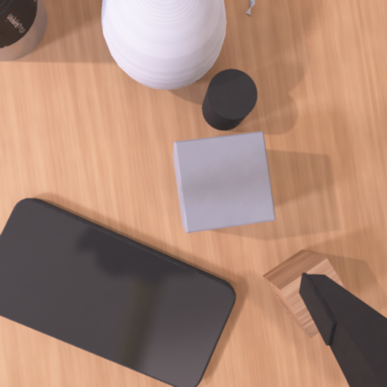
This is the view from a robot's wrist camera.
**Tell me the distance from the viewpoint to the cap at 228,100.
[A] 17.2 cm
[B] 42.9 cm
[C] 67.8 cm
[D] 27.2 cm**
[A] 17.2 cm

**Give me the depth of the ball at 164,38.
[A] 13.9 cm
[B] 19.7 cm
[C] 9.9 cm**
[A] 13.9 cm

**Tell me the distance between the camera and the surface at 167,52.
[A] 7.9 cm
[B] 4.3 cm
[C] 2.4 cm
[D] 14.4 cm**
[D] 14.4 cm

**From the camera's point of view, which is nearer: the surface at 274,343 or the block at 223,182?
[A] the block at 223,182
[B] the surface at 274,343**
[A] the block at 223,182

**Work out how far the phone at 110,294 is from the surface at 12,214.
[A] 12.1 cm
[B] 4.7 cm
[C] 2.9 cm
[D] 7.5 cm**
[D] 7.5 cm

**Is the phone at 110,294 less than 40 cm out from the lens?
[A] No
[B] Yes**
[B] Yes

**how far between the surface at 119,52 and the block at 223,182
[A] 8.4 cm
[B] 5.6 cm**
[A] 8.4 cm

